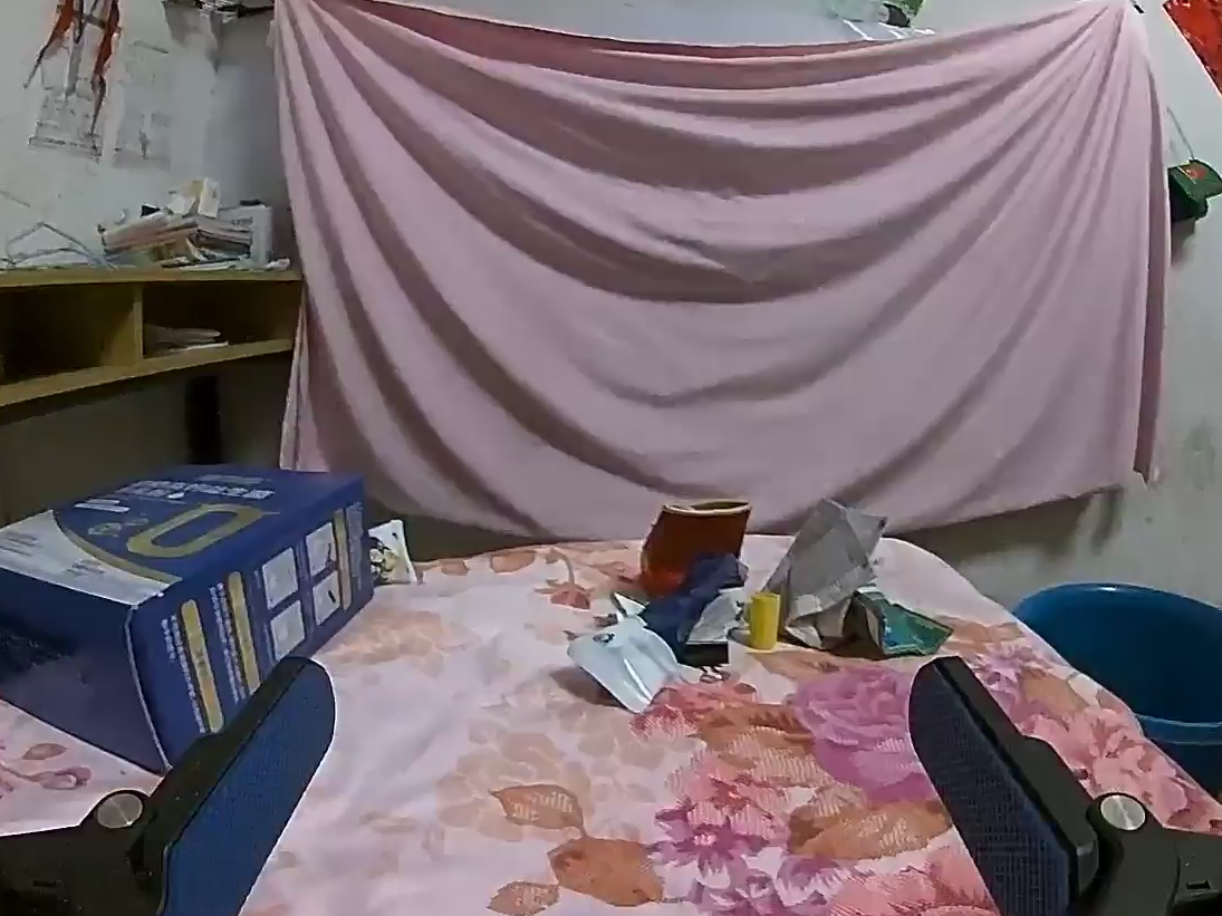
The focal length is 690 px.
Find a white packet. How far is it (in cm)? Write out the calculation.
Location: (628, 665)
Endpoints: (597, 630), (659, 692)
Span in pixels = √((659 - 597)² + (692 - 630)²) = 88 px
True span ≈ 3.8 cm
Depth = focal length × true span / span in pixels = 690 × 3.8 / 88 = 29.8 cm
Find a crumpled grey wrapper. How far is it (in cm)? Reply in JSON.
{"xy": [824, 570], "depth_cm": 37.1}
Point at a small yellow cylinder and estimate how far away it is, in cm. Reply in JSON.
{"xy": [765, 620], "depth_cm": 35.2}
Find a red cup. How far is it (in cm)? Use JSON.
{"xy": [695, 542], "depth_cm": 40.5}
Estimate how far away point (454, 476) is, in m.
1.244
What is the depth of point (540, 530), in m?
1.255
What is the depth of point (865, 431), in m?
1.216
